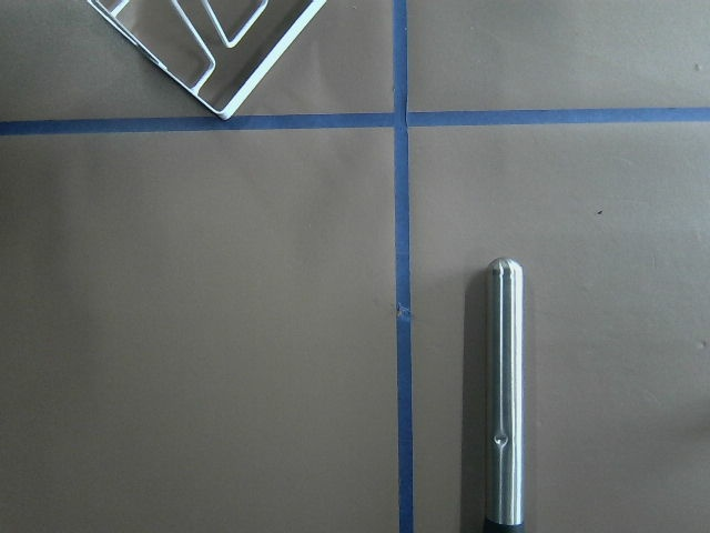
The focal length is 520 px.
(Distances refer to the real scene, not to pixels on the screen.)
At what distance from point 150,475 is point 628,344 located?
1.126 ft

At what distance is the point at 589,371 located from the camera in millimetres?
355

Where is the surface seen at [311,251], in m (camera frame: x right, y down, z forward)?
(-0.031, -0.013, 0.358)

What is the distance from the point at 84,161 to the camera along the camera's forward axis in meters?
0.361

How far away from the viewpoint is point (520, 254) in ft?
1.169

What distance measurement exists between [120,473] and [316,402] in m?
0.146

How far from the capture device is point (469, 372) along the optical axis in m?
0.356

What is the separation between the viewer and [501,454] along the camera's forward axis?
1.107 feet

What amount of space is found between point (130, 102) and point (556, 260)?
316 millimetres

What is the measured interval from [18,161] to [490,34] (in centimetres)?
34.2

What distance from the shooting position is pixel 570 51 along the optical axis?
357 millimetres

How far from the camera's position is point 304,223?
1.177 feet

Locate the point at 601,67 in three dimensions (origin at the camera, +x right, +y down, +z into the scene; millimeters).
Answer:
(170, -140, 356)

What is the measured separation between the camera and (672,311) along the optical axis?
1.162 feet

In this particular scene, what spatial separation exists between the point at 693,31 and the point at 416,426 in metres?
0.335

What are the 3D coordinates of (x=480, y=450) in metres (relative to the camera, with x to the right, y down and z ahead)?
(0.086, 0.125, 0.356)

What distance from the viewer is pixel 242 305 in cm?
35.9

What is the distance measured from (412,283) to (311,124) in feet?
0.429
